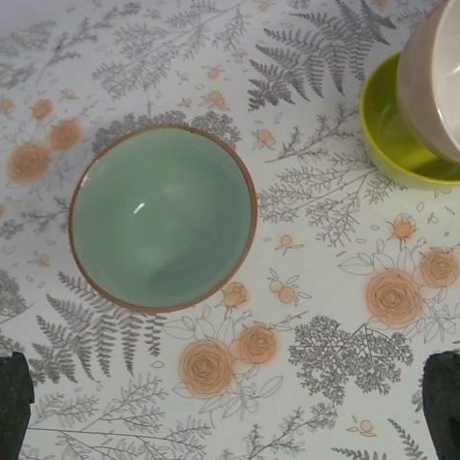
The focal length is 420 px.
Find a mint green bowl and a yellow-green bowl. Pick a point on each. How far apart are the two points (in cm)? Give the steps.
Mint green bowl: at (165, 203), depth ~ 30.1 cm
Yellow-green bowl: at (398, 144), depth ~ 33.3 cm
Gap across the image ~ 18.8 cm
Depth gap = 33.3 - 30.1 = 3.2 cm
Distance = sqrt(gap across the image**2 + depth gap**2) = sqrt(18.8**2 + 3.2**2) = 19.1 cm
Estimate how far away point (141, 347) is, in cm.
31.5
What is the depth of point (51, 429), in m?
0.303
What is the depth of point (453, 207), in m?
0.321
